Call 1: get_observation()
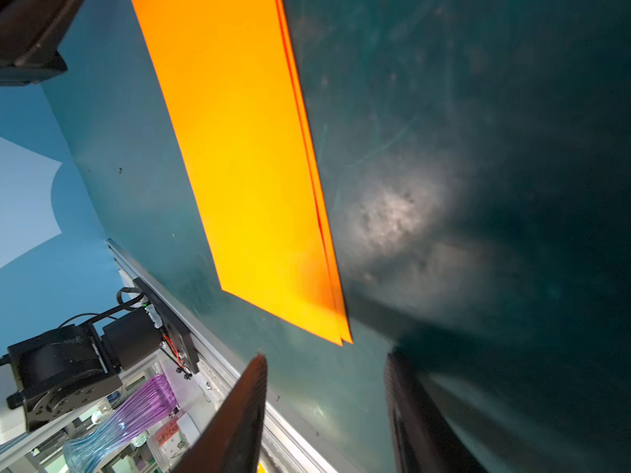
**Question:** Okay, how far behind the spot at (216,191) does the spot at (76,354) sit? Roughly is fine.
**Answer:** Relative to the camera, the spot at (76,354) is deeper than the spot at (216,191) by 0.17m.

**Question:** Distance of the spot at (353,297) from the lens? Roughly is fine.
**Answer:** The z-distance from the camera to the spot at (353,297) is 0.10m.

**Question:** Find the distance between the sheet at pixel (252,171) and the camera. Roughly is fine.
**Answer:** The scene depth at the sheet at pixel (252,171) is 0.11m.

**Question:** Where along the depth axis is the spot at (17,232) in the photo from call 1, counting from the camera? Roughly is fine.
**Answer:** Along the camera's viewing axis, the spot at (17,232) in the photo from call 1 is 0.50m out.

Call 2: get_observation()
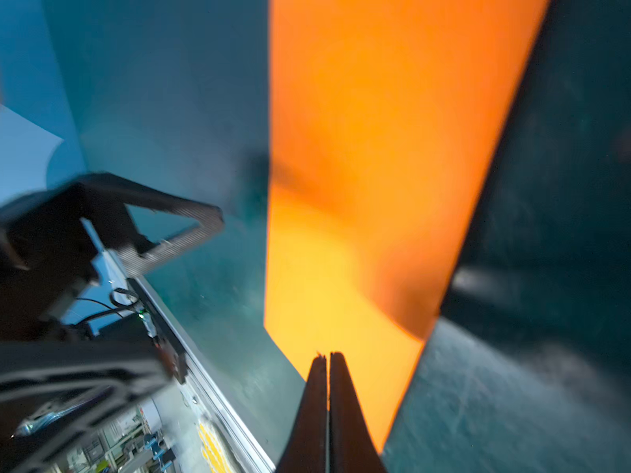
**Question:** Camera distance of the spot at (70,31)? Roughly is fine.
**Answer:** Looking through the camera, the spot at (70,31) is about 0.33m away.

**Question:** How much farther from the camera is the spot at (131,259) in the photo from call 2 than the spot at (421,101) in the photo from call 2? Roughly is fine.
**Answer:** Relative to the spot at (421,101) in the photo from call 2, the spot at (131,259) in the photo from call 2 is further back by 0.10m.

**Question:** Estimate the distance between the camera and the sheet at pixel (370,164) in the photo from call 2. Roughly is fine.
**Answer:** The camera sees the sheet at pixel (370,164) in the photo from call 2 at a depth of 0.10m.

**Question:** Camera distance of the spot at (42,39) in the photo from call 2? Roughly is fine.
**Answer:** The spot at (42,39) in the photo from call 2 sits 0.42m from the camera.

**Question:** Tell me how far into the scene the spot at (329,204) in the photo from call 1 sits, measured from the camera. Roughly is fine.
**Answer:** From the lens, the spot at (329,204) in the photo from call 1 is about 0.09m away.

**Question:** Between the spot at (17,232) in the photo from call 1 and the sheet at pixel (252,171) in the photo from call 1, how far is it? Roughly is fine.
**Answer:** Measured point to point, the sheet at pixel (252,171) in the photo from call 1 and the spot at (17,232) in the photo from call 1 are 0.65m apart.

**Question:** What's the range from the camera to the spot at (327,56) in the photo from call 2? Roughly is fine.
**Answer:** As far as I can tell, the spot at (327,56) in the photo from call 2 is 0.10m from the camera.

